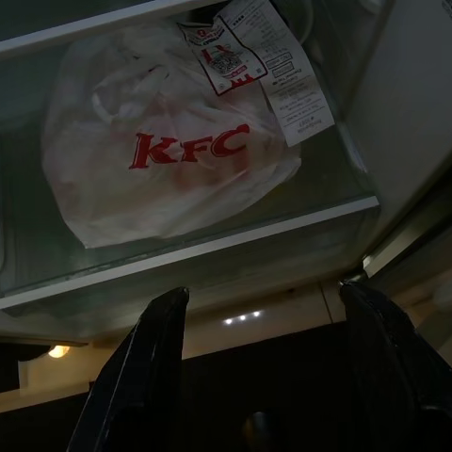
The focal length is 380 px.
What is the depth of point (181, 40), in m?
0.340
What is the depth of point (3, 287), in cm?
39.8
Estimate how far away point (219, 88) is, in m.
0.328
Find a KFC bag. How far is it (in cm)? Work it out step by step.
Position in the image: (150, 155)
Edge pixels: (43, 165), (264, 95)
Size in the image = √((264 - 43)² + (165 - 95)²) = 232 px
Physical size ≈ 20.4 cm
Distance from the camera = focal length · physical size / size in the image = 380 · 20.4 / 232 = 33.4 cm
